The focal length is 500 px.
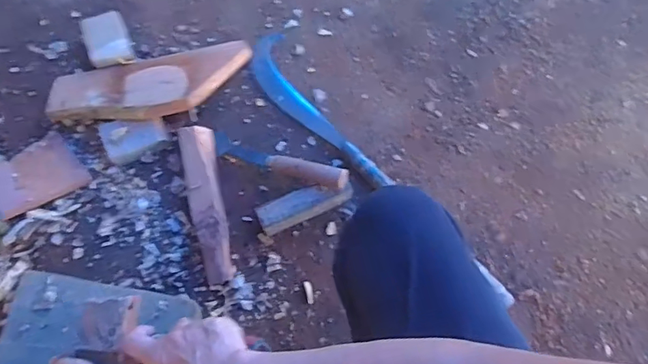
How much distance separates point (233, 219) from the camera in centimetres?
83.4

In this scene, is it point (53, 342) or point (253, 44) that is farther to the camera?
point (253, 44)

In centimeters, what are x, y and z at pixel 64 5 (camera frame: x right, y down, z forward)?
(-51.4, -35.0, 98.5)

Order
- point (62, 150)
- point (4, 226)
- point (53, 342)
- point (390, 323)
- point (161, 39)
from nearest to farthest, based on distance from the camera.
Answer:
point (390, 323)
point (53, 342)
point (4, 226)
point (62, 150)
point (161, 39)

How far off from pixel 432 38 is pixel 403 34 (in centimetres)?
5.8

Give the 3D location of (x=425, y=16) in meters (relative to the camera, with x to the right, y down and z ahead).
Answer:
(0.206, -0.338, 1.014)

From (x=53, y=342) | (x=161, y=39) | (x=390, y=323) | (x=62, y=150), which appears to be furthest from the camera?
(x=161, y=39)

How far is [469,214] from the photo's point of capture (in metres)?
0.87

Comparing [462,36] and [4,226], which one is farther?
[462,36]

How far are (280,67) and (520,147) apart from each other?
471 mm

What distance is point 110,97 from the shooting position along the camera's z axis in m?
0.85

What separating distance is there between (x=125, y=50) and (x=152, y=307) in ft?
1.71

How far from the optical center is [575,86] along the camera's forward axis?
97.4 centimetres

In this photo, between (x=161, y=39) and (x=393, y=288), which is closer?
(x=393, y=288)

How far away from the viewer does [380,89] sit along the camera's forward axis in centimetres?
94.4

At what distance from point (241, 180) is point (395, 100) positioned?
327 millimetres

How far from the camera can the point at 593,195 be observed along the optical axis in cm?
88.4

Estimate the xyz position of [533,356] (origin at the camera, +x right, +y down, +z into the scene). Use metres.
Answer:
(0.135, 0.113, 0.322)

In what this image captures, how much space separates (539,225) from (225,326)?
625 millimetres

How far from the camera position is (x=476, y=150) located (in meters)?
0.90

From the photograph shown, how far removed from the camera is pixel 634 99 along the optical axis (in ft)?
3.16

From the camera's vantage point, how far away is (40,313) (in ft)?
2.19

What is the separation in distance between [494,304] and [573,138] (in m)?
0.51
